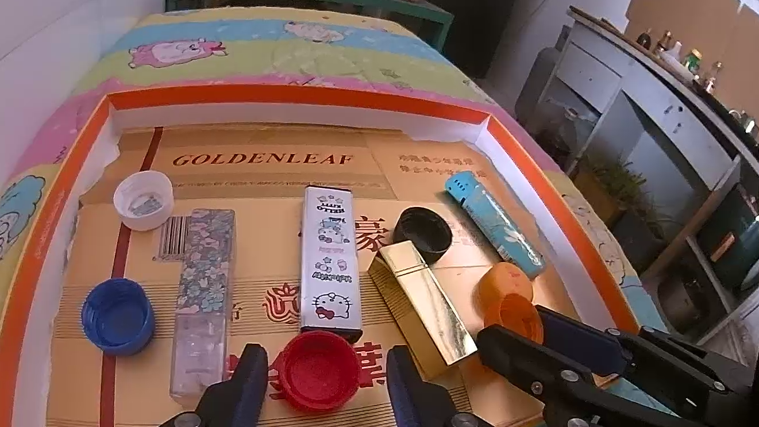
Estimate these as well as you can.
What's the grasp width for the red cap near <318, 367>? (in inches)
Around 1.2 inches across.
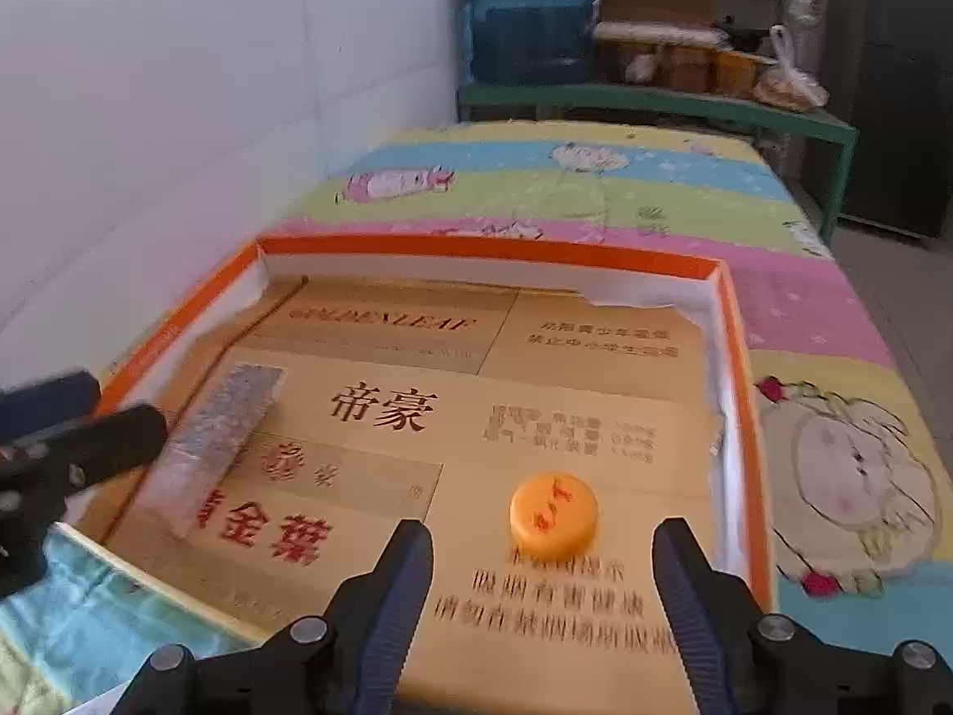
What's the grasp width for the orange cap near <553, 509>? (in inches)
Around 1.1 inches across.
